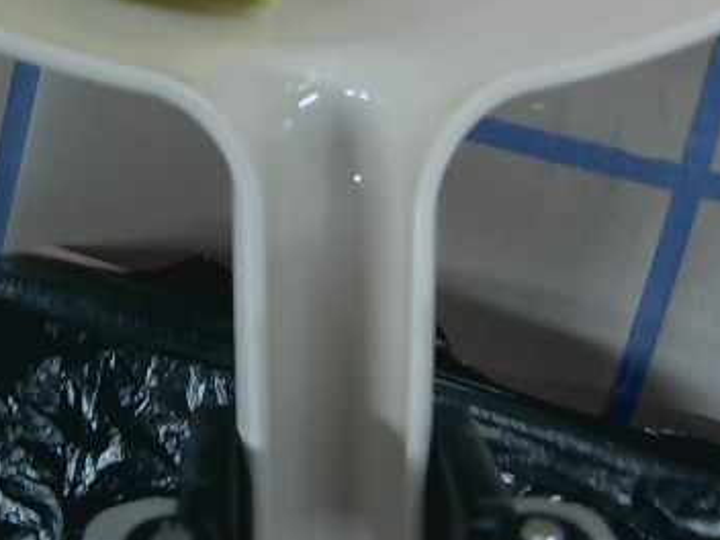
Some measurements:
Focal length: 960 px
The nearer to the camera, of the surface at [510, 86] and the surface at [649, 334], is the surface at [510, 86].
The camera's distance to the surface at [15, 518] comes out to 0.278 metres.
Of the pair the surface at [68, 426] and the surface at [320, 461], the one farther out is the surface at [68, 426].
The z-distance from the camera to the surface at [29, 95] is 0.336 metres.
